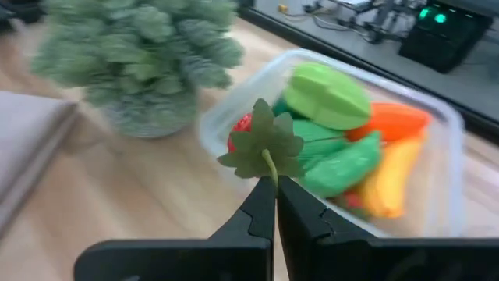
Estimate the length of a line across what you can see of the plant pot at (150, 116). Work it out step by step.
True span ≈ 6.6 cm
Opposite edges: (108, 118), (196, 113)
Apparent span = √((196 - 108)² + (118 - 113)²) = 88 px
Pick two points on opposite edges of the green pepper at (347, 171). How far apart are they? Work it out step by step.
True span ≈ 2.6 cm
Opposite edges: (338, 152), (353, 184)
Apparent span = √((353 - 338)² + (184 - 152)²) = 35 px
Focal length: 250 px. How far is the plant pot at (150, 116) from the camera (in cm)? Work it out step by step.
Distance = focal length · true span / apparent span = 250 · 6.6 / 88 = 18.8 cm
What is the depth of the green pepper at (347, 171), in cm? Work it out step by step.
Distance = focal length · true span / apparent span = 250 · 2.6 / 35 = 18.6 cm
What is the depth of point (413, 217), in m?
0.222
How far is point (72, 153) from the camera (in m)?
0.230
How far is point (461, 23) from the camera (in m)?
2.025
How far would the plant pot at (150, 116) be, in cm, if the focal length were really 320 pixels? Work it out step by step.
Distance = focal length · true span / apparent span = 320 · 6.6 / 88 = 24.0 cm
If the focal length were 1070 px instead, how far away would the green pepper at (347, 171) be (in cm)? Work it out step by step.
Distance = focal length · true span / apparent span = 1070 · 2.6 / 35 = 79.5 cm
